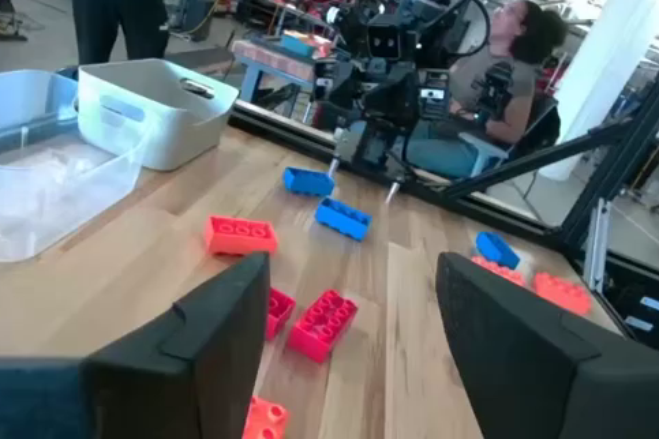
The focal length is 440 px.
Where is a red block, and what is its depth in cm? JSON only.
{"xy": [319, 329], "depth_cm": 33.3}
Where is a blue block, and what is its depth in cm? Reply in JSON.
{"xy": [337, 216], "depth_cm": 53.2}
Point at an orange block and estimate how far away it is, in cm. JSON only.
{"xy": [268, 413], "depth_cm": 24.9}
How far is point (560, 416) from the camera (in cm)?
6.3
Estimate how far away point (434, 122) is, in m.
0.58
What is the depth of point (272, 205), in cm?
53.5
